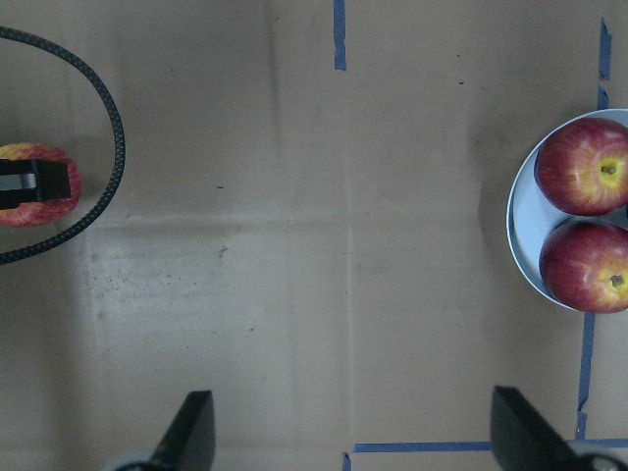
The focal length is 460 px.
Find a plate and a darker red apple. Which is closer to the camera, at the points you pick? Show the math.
Plate: pixel (533, 216), depth: about 41.0 cm
Darker red apple: pixel (583, 264), depth: about 36.2 cm
Compare the depths: 36.2 < 41.0
Closer to the camera: darker red apple
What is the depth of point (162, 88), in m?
0.41
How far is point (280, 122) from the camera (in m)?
0.41
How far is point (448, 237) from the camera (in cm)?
42.4
